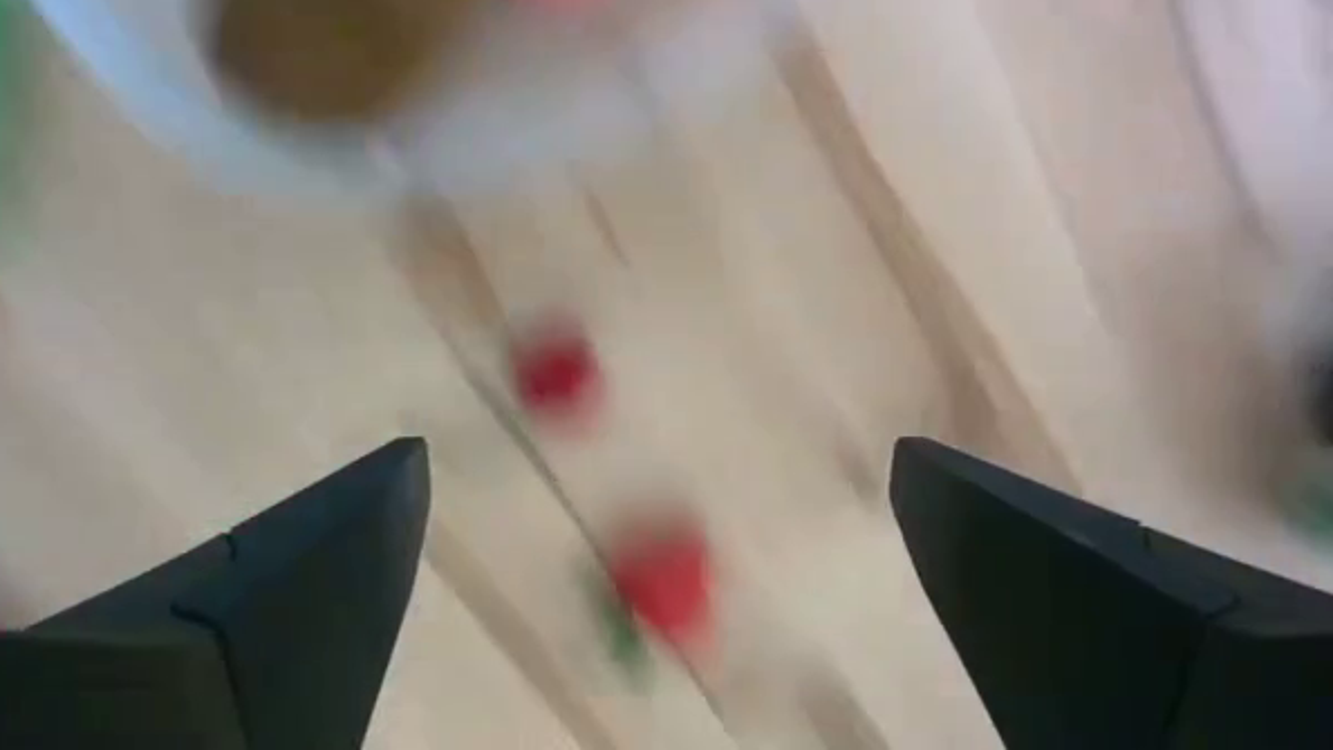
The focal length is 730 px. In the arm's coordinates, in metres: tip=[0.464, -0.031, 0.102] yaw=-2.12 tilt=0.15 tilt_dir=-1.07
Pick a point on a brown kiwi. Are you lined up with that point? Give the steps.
Brown kiwi: pixel (339, 12)
Spot straight below the gripper: (622, 329)
Error right in the image ≈ -0.072 m
Error up in the image ≈ 0.083 m
Image right, in the arm's axes = (cos(yaw), sin(yaw)) = (cos(-2.12), sin(-2.12)) = (-0.522, -0.853)
Image up, in the arm's axes = (-sin(yaw), cos(yaw)) = (0.853, -0.522)
Move = error right × image right + error up × image up = -0.072 × (-0.522, -0.853) + 0.083 × (0.853, -0.522) = (0.108, 0.018) m
Goal = tip + move = (0.464, -0.031) + (0.108, 0.018) = (0.572, -0.013) m
Length of the move = √(0.108² + 0.018²) = 0.109 m
Lined up (within 0.02 m)? 0.109 ≥ 0.02, so no
